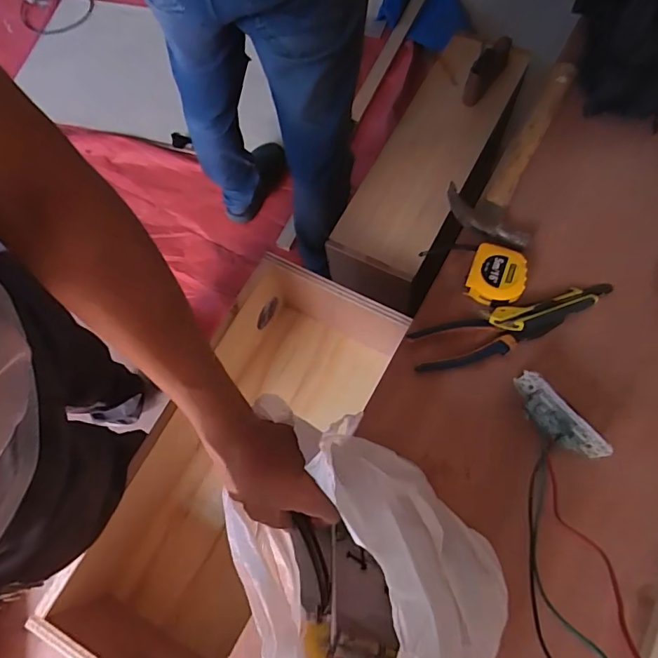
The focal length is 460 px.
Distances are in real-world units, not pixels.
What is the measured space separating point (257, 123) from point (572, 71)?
1017 millimetres

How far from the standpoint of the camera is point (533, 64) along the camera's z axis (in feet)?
3.129

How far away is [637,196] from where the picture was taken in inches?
25.39

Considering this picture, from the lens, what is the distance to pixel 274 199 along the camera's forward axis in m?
1.374

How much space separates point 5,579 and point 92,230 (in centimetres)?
39.3

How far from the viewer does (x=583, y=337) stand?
22.72 inches

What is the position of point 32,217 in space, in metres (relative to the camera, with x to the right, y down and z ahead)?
(-0.175, -0.066, 0.275)

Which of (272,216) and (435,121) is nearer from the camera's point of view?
(435,121)

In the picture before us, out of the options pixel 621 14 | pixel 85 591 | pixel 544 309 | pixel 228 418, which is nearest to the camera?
pixel 228 418

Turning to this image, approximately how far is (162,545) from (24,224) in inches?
27.90

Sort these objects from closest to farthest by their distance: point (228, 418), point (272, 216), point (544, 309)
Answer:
point (228, 418), point (544, 309), point (272, 216)

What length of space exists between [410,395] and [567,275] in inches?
10.23

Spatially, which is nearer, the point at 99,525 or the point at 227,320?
the point at 99,525

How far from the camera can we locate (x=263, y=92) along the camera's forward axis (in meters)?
1.308

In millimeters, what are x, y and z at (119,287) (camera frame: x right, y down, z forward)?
(-142, -28, 315)

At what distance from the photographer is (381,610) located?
474 millimetres

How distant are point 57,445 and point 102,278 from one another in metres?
0.271

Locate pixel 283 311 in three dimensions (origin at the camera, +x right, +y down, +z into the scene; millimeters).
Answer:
(-92, -36, 942)

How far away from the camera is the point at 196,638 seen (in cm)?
74.8

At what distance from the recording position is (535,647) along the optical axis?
47.5cm

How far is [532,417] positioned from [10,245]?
0.505 m

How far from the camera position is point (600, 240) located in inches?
24.54

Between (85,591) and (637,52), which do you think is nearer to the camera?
(637,52)
